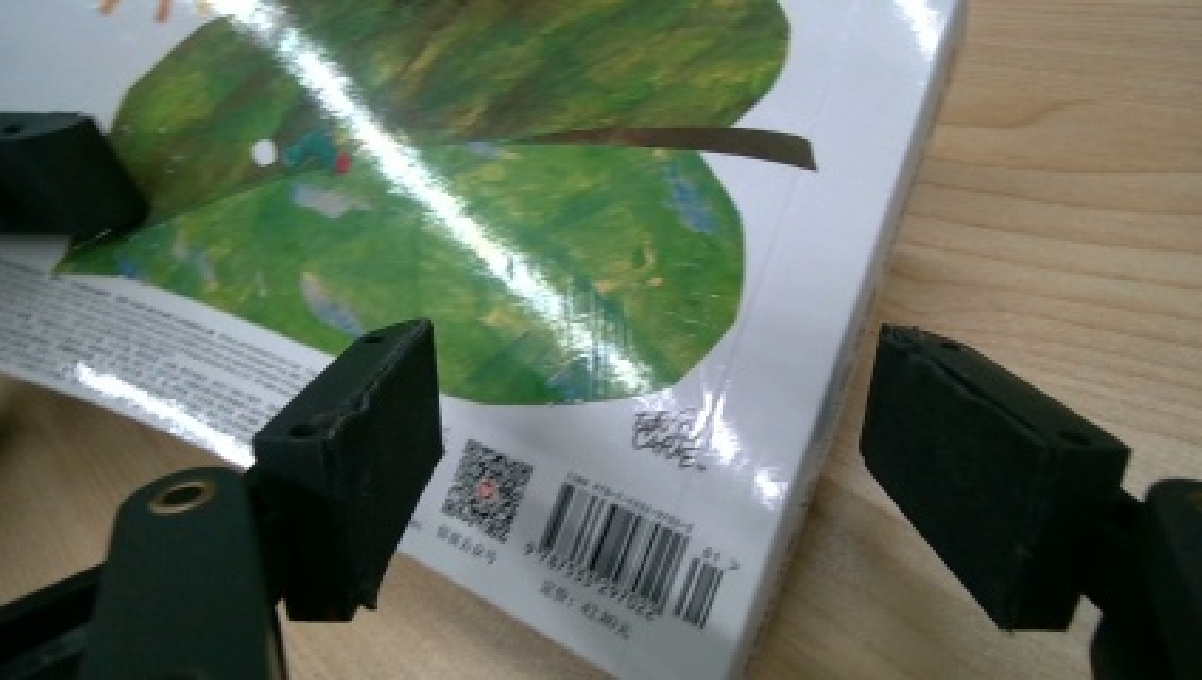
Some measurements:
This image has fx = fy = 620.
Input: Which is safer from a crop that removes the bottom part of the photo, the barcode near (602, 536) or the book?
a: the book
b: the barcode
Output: a
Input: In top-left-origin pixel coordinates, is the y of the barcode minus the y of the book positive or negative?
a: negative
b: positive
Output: b
